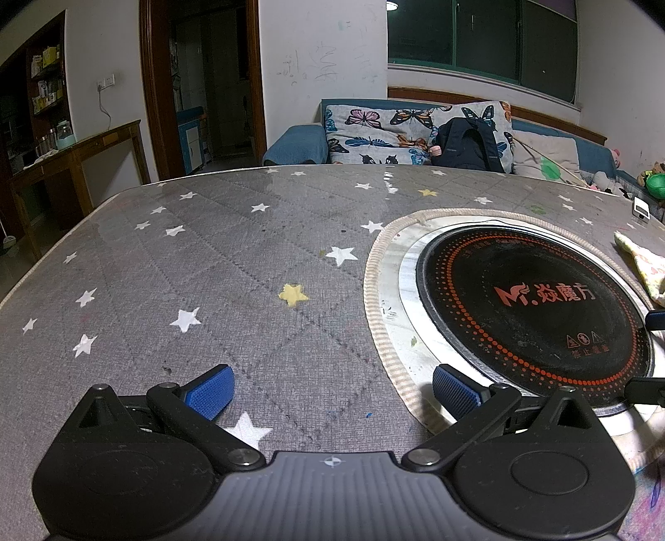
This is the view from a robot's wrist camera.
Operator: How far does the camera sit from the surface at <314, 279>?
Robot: 8.1 inches
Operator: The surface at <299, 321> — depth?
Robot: 6.8 inches
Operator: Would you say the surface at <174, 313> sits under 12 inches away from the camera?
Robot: yes
